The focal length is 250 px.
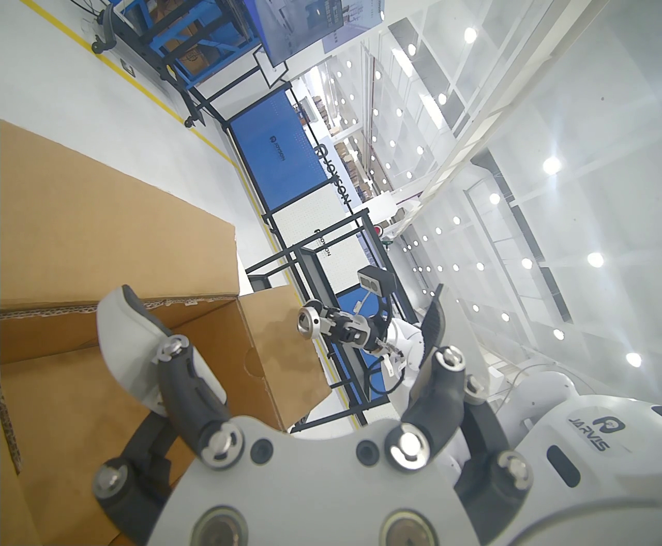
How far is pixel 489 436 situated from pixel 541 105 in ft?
17.49

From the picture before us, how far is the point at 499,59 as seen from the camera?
320.4 centimetres

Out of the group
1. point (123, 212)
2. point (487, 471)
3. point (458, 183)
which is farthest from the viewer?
point (458, 183)

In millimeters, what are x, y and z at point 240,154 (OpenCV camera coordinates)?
(-1041, -1684, 3355)

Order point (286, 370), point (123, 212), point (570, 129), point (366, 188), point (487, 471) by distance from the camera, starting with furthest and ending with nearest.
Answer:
point (366, 188), point (570, 129), point (286, 370), point (123, 212), point (487, 471)

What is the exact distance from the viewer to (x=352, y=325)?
40.8cm

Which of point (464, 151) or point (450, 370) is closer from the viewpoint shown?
point (450, 370)

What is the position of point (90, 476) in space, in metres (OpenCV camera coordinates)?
(-0.249, 0.220, 0.244)

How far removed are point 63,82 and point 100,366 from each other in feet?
5.82

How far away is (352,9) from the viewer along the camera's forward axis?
2.53 meters

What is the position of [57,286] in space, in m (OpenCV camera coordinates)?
(-0.178, 0.006, 0.159)

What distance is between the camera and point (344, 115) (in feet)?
17.50

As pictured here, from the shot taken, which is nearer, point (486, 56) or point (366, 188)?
point (486, 56)

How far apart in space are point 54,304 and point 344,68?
20.332 feet

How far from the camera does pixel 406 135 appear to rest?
5.23 metres

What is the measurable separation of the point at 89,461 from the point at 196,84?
3565 millimetres

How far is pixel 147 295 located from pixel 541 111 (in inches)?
211.04

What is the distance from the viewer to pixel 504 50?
310.1 cm

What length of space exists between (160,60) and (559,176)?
538.3 centimetres

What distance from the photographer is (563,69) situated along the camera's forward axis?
2.90m

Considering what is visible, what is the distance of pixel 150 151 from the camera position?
1659 millimetres

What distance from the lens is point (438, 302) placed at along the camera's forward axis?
10.9cm

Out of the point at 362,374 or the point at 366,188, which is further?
the point at 366,188
